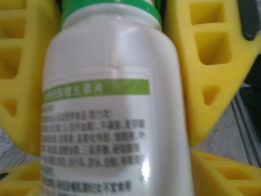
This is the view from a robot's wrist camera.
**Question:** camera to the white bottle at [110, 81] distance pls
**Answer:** 4.5cm.

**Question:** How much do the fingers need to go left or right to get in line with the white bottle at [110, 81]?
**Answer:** Left by 0.7cm.

